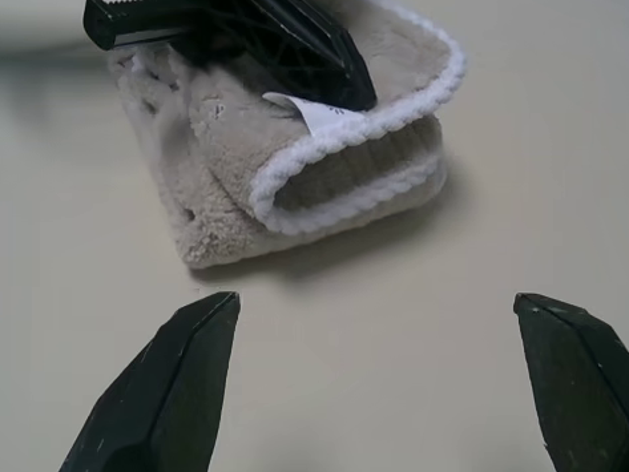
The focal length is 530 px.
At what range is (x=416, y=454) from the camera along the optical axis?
0.600 feet

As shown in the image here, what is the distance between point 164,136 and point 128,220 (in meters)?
0.05

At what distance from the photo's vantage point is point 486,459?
0.19 meters

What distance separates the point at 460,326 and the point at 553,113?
0.631ft

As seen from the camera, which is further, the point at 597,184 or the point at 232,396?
the point at 597,184

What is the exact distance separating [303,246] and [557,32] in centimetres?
31.6

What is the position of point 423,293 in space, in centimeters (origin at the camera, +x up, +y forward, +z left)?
(-2.6, 23.0, -4.8)

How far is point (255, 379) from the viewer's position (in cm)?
19.0

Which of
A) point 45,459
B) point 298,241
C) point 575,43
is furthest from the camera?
point 575,43

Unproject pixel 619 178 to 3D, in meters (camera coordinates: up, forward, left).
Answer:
(0.034, 0.311, -0.182)

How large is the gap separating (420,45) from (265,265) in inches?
4.61

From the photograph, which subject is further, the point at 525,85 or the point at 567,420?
the point at 525,85

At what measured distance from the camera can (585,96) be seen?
0.36 meters

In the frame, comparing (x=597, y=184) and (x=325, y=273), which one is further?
(x=597, y=184)

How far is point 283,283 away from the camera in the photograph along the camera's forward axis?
0.22 m

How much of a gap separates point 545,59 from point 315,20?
253mm

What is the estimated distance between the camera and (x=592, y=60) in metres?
0.40

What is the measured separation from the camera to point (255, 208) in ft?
0.64

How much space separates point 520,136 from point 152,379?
29.0cm

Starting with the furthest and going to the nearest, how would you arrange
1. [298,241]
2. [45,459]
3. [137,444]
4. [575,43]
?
[575,43] → [298,241] → [45,459] → [137,444]

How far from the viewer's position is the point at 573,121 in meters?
0.34

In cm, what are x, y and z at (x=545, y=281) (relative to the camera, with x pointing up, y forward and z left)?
(-2.2, 24.7, -11.1)

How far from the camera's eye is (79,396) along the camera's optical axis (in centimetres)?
17.5
